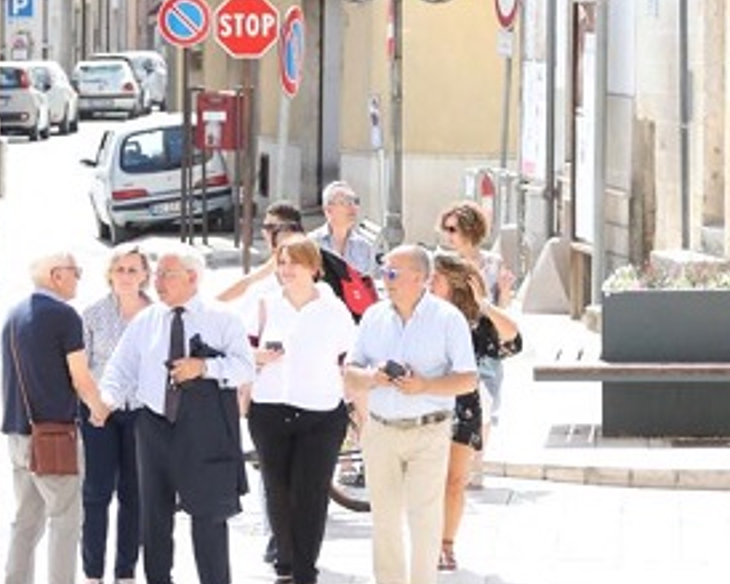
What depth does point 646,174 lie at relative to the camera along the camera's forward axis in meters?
26.4

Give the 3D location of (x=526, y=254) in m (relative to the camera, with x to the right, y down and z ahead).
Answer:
(1.40, -0.32, 30.38)

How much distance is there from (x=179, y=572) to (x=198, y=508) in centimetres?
170

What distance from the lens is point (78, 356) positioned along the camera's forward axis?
13.2 meters

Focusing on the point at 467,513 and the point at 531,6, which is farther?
the point at 531,6

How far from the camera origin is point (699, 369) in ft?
61.7

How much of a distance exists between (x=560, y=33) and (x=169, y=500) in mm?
17028

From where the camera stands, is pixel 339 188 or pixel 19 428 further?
pixel 339 188

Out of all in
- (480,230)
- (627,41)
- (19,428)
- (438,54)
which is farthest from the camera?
(438,54)

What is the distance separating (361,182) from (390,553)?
973 inches

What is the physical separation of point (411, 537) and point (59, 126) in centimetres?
4983

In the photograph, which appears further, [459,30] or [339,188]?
[459,30]

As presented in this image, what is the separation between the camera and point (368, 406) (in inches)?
529

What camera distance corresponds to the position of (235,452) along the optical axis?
13433 mm

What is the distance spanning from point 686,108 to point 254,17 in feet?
19.0

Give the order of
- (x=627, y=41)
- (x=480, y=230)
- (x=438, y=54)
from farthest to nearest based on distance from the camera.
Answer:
(x=438, y=54)
(x=627, y=41)
(x=480, y=230)

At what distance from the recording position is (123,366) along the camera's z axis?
13.5 metres

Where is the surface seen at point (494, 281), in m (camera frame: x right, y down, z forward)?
(0.67, -0.06, 18.16)

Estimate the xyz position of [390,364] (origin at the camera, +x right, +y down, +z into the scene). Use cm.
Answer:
(10, 27, 1328)

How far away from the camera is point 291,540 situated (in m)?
14.0

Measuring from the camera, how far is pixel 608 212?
90.7 feet

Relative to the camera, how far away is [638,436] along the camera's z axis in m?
19.1

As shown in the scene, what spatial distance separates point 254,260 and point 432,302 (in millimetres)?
19845
